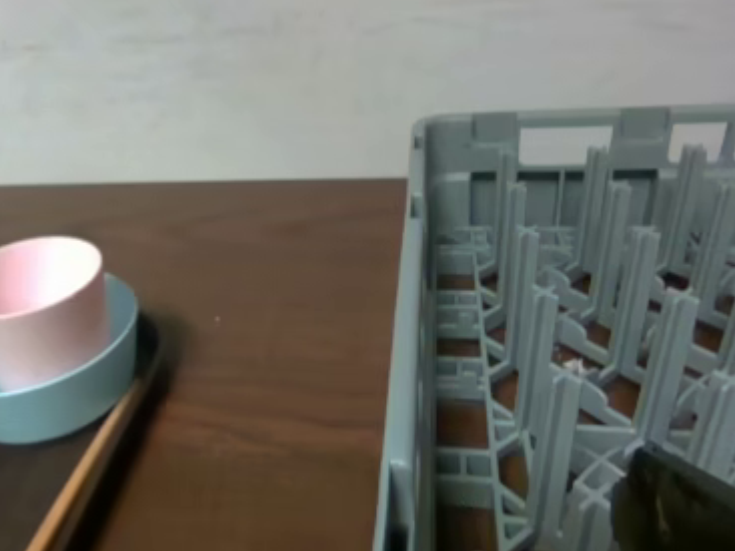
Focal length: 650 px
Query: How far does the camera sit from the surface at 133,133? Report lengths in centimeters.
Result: 62.1
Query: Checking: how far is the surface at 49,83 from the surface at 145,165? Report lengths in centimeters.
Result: 12.1
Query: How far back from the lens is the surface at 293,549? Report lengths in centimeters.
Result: 27.8
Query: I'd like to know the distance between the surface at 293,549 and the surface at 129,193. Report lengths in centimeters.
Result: 44.4
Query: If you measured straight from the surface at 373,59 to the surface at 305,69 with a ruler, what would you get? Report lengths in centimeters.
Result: 6.1
